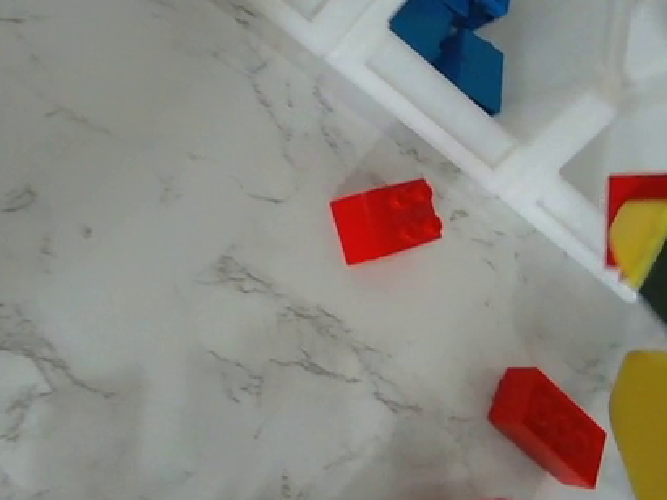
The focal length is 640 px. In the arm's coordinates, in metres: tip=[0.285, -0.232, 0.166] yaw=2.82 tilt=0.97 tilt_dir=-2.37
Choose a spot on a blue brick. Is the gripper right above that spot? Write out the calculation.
Blue brick: at (473, 63)
Going straight down, the gripper lands at: (45, 377)
Error right in the picture ≈ 0.188 m
Error up in the picture ≈ 0.160 m
Picture right, in the arm's axes = (cos(yaw), sin(yaw)) = (cos(2.82), sin(2.82)) = (-0.949, 0.316)
Picture up, in the arm's axes = (-sin(yaw), cos(yaw)) = (-0.316, -0.949)
Move = error right · picture right + error up · picture up = 0.188 · (-0.949, 0.316) + 0.160 · (-0.316, -0.949) = (-0.229, -0.092) m
Target = tip + move = (0.285, -0.232) + (-0.229, -0.092) = (0.056, -0.324) m
Length of the move = √((-0.229)² + (-0.092)²) = 0.247 m
Lined up (within 0.02 m)? 0.247 ≥ 0.02, so no
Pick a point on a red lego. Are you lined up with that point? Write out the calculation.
Red lego: at (541, 419)
Going straight down, the gripper lands at: (45, 377)
Error right in the picture ≈ 0.232 m
Error up in the picture ≈ -0.017 m
Picture right, in the arm's axes = (cos(yaw), sin(yaw)) = (cos(2.82), sin(2.82)) = (-0.949, 0.316)
Picture up, in the arm's axes = (-sin(yaw), cos(yaw)) = (-0.316, -0.949)
Move = error right · picture right + error up · picture up = 0.232 · (-0.949, 0.316) + (-0.017) · (-0.316, -0.949) = (-0.215, 0.089) m
Target = tip + move = (0.285, -0.232) + (-0.215, 0.089) = (0.070, -0.143) m
Length of the move = √((-0.215)² + 0.089²) = 0.233 m
Lined up (within 0.02 m)? 0.233 ≥ 0.02, so no
